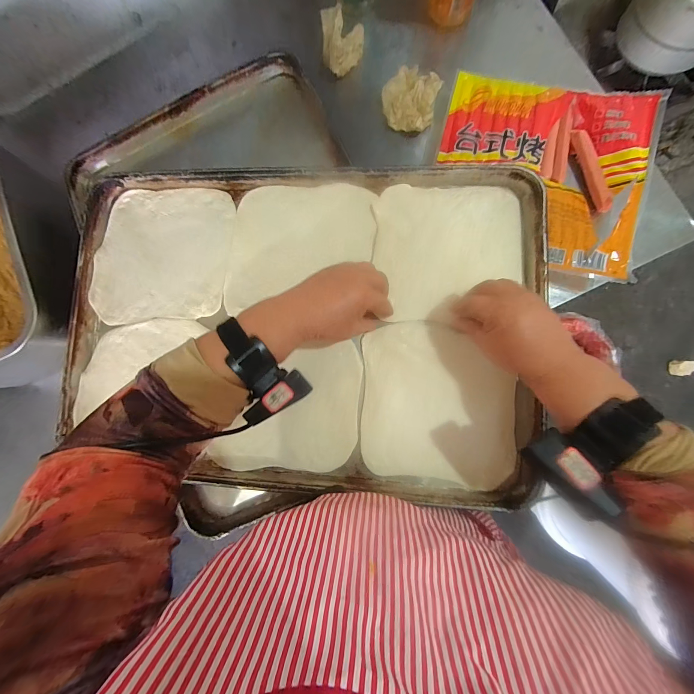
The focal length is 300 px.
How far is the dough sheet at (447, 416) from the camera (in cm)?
36.5
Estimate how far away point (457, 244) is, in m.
0.376
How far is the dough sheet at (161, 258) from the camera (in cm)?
42.2
